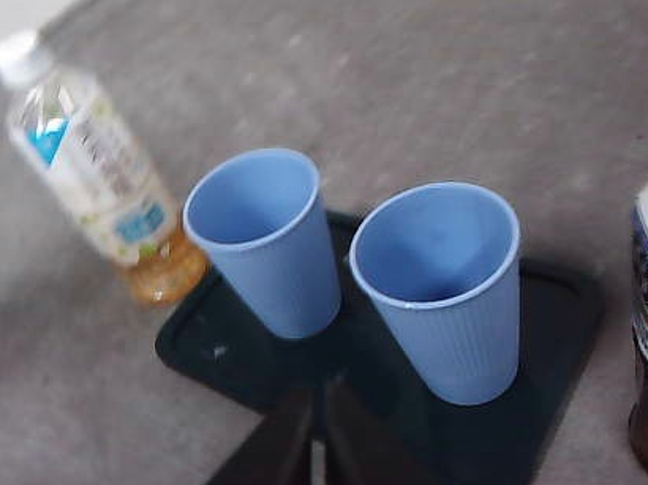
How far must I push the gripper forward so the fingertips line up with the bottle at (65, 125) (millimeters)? Approx. 308 millimeters.
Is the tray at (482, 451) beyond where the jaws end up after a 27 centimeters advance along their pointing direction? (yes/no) No.
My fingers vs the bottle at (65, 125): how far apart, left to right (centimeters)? 14.6 centimeters to the left to line up with the bottle at (65, 125).
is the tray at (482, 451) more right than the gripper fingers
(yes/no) Yes.
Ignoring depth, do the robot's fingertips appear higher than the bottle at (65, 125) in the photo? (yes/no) No.
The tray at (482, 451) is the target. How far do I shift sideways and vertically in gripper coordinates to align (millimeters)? The in-plane displacement from the gripper axis to the tray at (482, 451) amounts to 88 millimeters to the right and 169 millimeters down.
